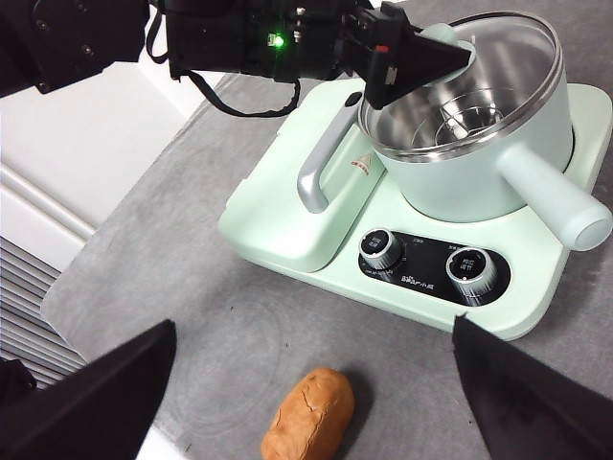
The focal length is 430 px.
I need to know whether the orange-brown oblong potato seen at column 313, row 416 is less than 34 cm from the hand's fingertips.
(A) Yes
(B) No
(A)

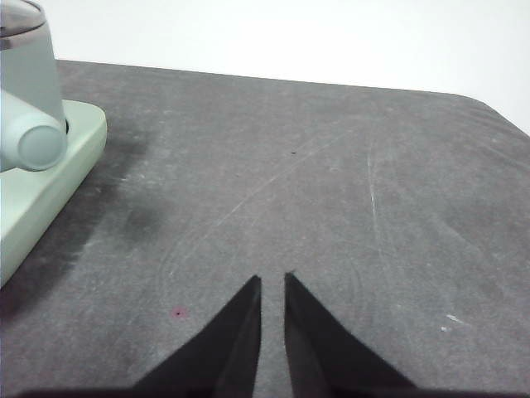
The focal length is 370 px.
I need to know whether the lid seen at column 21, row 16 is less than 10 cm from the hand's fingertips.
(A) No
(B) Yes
(A)

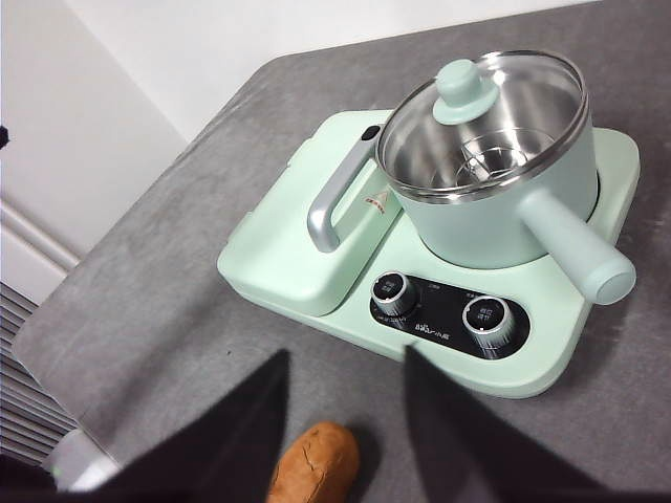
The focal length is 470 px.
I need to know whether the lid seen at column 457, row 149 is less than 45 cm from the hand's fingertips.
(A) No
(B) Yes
(B)

